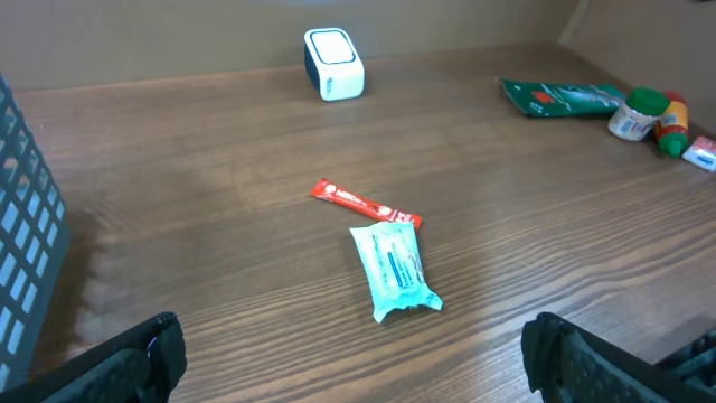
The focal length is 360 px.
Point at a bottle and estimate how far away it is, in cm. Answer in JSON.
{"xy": [640, 111], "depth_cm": 66.4}
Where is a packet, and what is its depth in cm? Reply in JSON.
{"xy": [386, 242], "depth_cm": 43.0}
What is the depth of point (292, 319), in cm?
38.4
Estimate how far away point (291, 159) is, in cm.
55.7
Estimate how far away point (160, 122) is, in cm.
58.3
